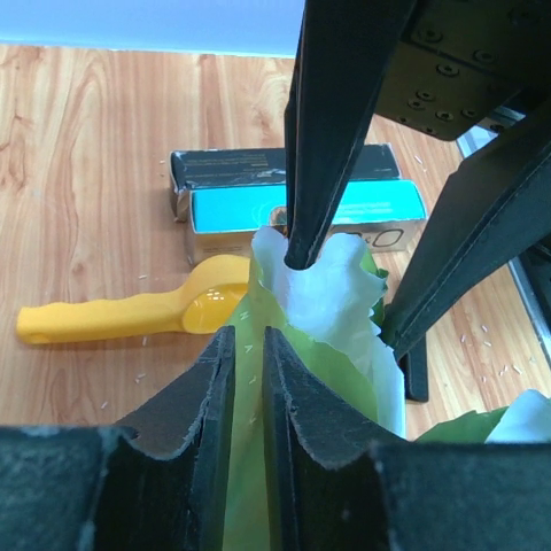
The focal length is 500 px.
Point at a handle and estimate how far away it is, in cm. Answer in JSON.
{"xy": [144, 315], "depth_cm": 33.7}
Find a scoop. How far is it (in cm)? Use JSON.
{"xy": [194, 309], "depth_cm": 33.6}
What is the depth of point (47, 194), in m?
0.411
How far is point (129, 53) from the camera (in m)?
0.511
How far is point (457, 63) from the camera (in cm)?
12.8
